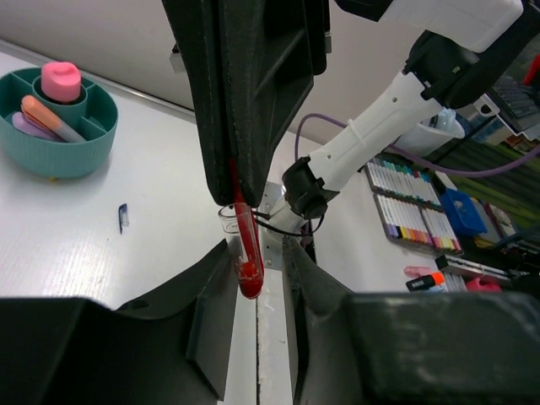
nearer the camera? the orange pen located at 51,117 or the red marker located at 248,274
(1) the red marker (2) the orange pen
(1) the red marker
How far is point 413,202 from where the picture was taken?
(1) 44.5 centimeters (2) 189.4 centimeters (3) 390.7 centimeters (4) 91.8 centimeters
(4) 91.8 centimeters
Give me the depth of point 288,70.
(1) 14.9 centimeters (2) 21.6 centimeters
(1) 14.9 centimeters
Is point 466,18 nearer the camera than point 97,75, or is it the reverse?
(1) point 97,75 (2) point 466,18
(2) point 466,18
